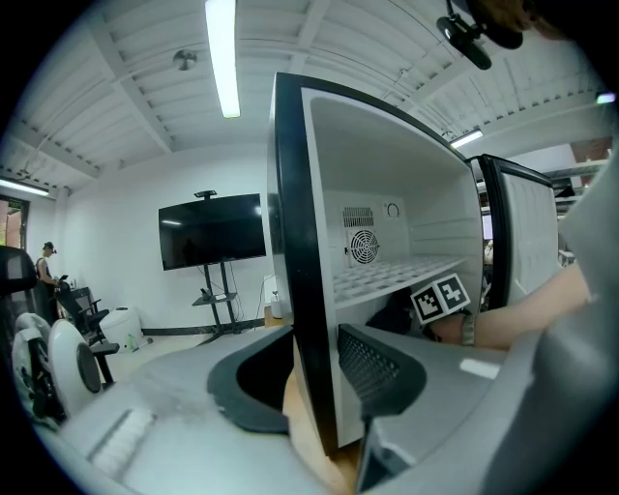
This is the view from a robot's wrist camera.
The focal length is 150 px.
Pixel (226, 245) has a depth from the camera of 5 feet.
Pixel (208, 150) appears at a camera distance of 6 feet.
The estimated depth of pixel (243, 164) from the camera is 6 feet.
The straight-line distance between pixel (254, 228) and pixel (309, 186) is 5 feet.
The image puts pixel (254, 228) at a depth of 5 feet.
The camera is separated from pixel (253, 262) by 6 feet.
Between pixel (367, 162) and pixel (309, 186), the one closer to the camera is pixel (309, 186).
